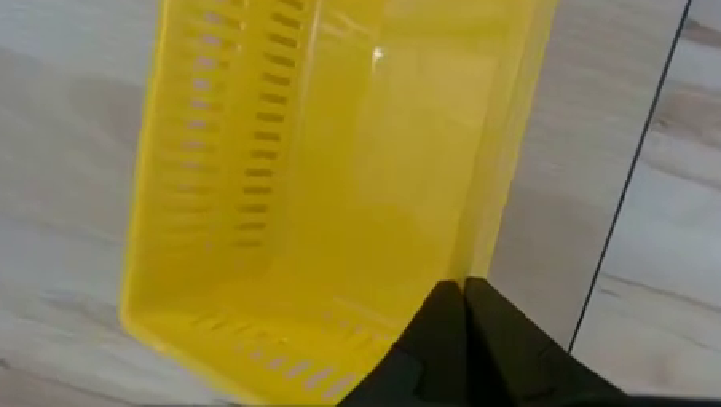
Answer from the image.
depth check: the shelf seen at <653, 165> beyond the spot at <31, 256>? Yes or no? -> no
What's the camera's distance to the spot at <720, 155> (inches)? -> 9.6 inches
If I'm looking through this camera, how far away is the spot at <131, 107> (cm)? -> 23.4 centimetres
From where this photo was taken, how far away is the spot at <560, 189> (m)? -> 0.255 metres
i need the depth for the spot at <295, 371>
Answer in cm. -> 16.9 centimetres
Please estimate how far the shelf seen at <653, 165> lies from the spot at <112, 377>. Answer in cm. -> 31.7 centimetres
